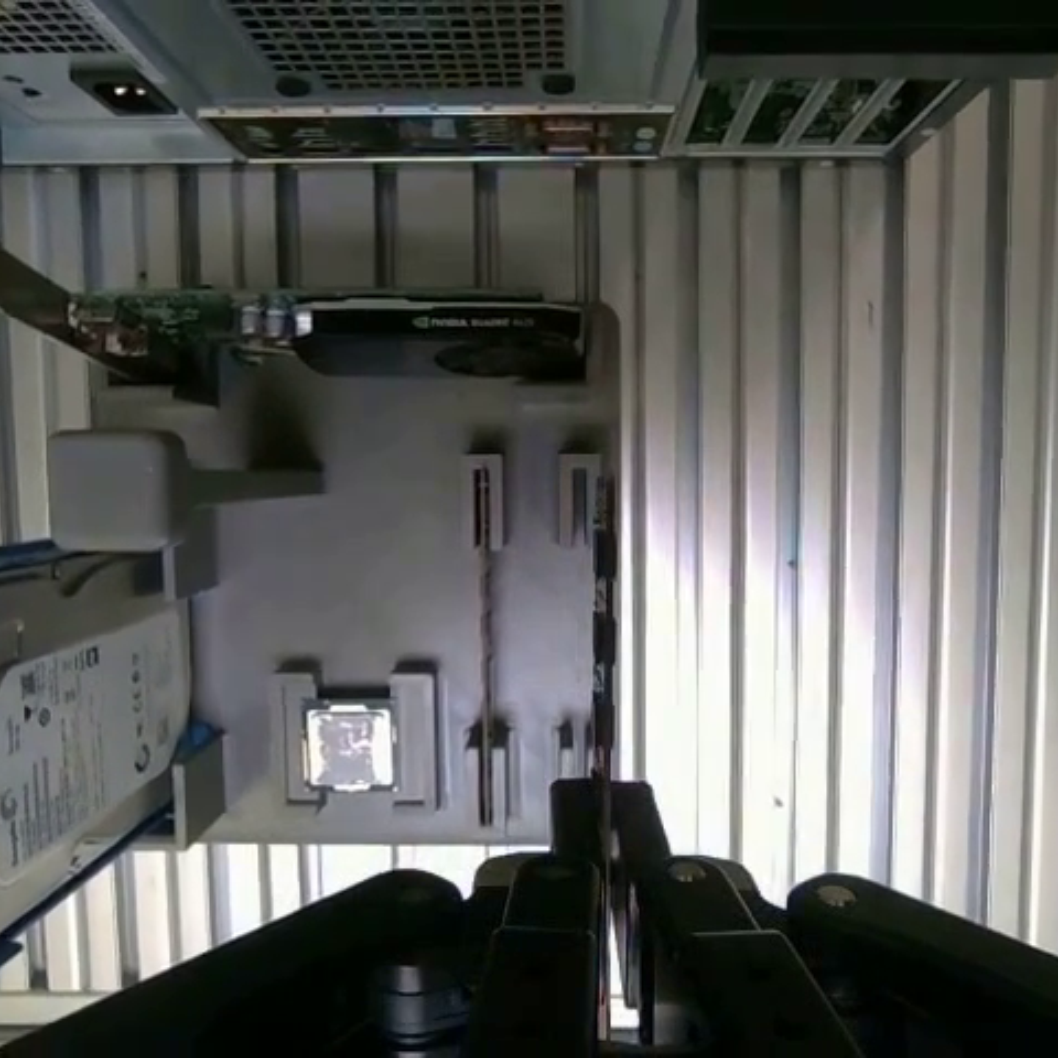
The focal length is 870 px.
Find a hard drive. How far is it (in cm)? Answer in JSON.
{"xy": [18, 706], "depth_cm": 24.2}
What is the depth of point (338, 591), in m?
0.34
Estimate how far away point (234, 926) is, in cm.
36.5
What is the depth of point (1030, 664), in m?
0.35
